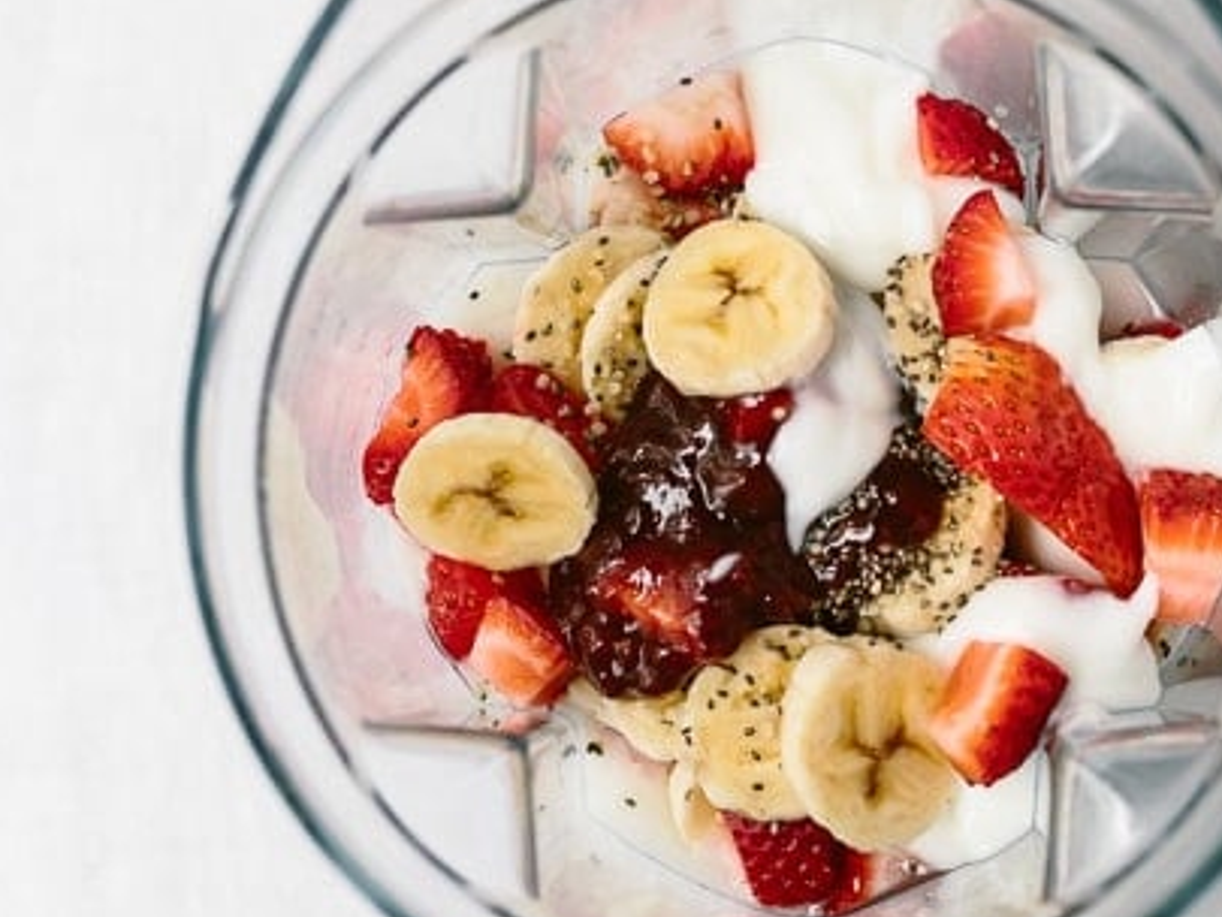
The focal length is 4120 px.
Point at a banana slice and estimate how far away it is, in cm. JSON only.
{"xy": [496, 493], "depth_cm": 67.4}
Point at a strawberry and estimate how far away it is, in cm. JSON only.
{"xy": [1039, 450], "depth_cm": 67.1}
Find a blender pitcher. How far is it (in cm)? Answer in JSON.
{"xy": [478, 188], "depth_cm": 70.3}
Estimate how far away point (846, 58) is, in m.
0.70
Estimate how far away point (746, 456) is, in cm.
68.3
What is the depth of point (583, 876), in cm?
68.4
